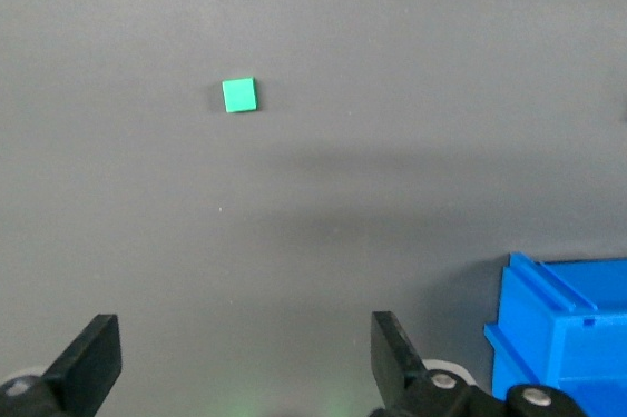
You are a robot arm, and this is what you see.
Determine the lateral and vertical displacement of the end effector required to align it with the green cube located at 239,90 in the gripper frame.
3.1 cm to the left, 13.5 cm up
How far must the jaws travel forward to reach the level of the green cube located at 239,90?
35.8 cm
